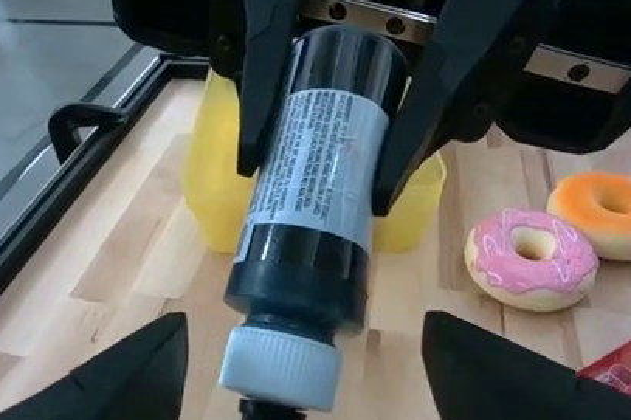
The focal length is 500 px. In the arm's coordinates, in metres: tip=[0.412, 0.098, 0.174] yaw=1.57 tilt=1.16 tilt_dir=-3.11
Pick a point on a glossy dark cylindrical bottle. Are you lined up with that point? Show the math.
Glossy dark cylindrical bottle: pixel (309, 191)
Where the gripper would land if lowered vertically: (309, 329)
Error right in the image ≈ 0.002 m
Error up in the image ≈ 0.024 m
Image right, in the arm's axes = (cos(yaw), sin(yaw)) = (cos(1.57), sin(1.57)) = (0.001, 1.000)
Image up, in the arm's axes = (-sin(yaw), cos(yaw)) = (-1.000, 0.001)
Move = error right × image right + error up × image up = 0.002 × (0.001, 1.000) + 0.024 × (-1.000, 0.001) = (-0.024, 0.002) m
Target = tip + move = (0.412, 0.098) + (-0.024, 0.002) = (0.388, 0.100) m
Distance to move = √((-0.024)² + 0.002²) = 0.024 m
Lined up (within 0.02 m)? 0.024 ≥ 0.02, so no
